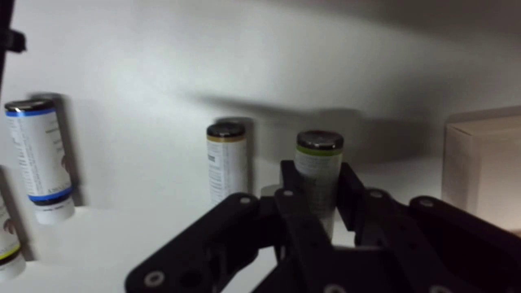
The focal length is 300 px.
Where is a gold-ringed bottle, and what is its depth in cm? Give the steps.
Pixel: (228, 169)
Endpoints: (208, 164), (247, 161)
Size in the image = √((247 − 208)² + (164 − 161)²) = 39 px
True size ≈ 2.4 cm
Distance = focal length × true size ÷ size in the image = 300 × 2.4 ÷ 39 = 18.5 cm
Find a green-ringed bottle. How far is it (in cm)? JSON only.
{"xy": [319, 156], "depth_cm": 15.1}
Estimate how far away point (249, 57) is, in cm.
18.1
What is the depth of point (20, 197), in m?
0.215
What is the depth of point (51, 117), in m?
0.185
